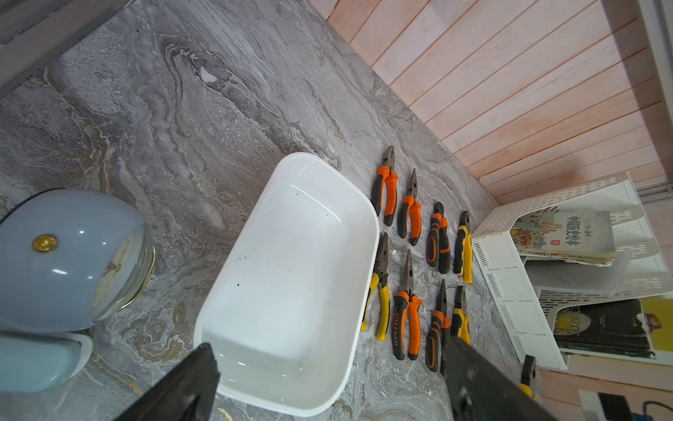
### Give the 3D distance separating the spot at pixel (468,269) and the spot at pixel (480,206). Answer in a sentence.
The straight-line distance between the spot at pixel (468,269) and the spot at pixel (480,206) is 23.6 cm.

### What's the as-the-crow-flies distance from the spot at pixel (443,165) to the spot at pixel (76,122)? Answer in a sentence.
As the crow flies, the spot at pixel (443,165) to the spot at pixel (76,122) is 66.3 cm.

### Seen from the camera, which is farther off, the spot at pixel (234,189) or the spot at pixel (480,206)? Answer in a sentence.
Between the spot at pixel (234,189) and the spot at pixel (480,206), the one lying at greater depth is the spot at pixel (480,206).

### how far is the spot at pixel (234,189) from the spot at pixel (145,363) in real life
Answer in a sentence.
The 3D distance between the spot at pixel (145,363) and the spot at pixel (234,189) comes to 18.0 cm.

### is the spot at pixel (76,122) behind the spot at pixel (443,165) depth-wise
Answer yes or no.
no

